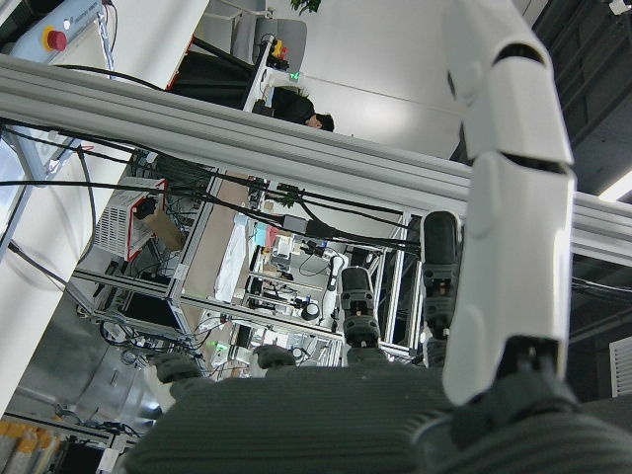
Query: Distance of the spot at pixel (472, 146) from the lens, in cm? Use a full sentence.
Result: The spot at pixel (472, 146) lies at roughly 12.3 centimeters from the camera.
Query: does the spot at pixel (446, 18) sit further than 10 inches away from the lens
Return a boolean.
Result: False
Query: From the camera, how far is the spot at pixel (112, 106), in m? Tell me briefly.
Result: The spot at pixel (112, 106) sits 0.475 meters from the camera.
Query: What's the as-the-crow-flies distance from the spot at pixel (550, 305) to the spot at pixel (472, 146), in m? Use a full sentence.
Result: distance from the spot at pixel (550, 305) to the spot at pixel (472, 146) is roughly 0.051 meters
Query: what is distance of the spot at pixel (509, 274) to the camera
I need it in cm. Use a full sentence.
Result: Seen from the camera, the spot at pixel (509, 274) lies at a depth of 9.1 centimeters.
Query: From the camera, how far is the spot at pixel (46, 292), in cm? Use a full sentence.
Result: Along the camera's viewing axis, the spot at pixel (46, 292) is 102.2 centimeters out.
